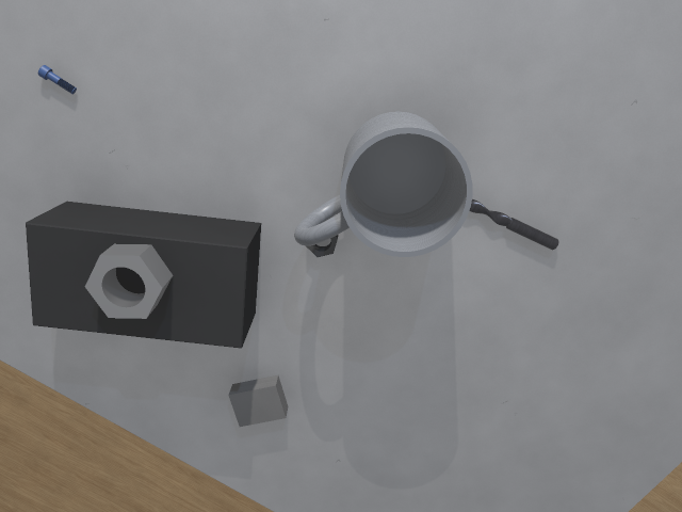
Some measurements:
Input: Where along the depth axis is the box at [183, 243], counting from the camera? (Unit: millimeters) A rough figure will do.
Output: 346
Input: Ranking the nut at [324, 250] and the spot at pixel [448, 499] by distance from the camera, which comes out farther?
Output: spot at pixel [448, 499]
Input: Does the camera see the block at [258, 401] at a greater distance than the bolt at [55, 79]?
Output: yep
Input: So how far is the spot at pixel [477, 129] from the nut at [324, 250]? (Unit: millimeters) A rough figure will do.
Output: 125
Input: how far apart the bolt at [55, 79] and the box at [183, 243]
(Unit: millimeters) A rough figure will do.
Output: 133
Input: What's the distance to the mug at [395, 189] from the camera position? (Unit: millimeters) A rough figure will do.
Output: 382
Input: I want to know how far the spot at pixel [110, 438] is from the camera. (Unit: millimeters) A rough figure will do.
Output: 1313
